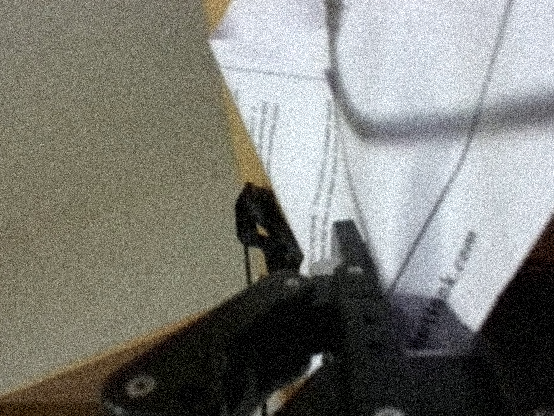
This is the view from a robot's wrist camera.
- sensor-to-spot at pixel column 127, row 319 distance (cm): 127
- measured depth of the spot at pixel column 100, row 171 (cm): 134
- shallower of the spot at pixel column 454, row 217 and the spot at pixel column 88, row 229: spot at pixel column 454, row 217
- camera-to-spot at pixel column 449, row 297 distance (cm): 10
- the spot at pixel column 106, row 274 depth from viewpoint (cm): 137
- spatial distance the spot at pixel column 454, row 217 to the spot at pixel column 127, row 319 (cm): 130
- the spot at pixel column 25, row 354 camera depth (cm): 122
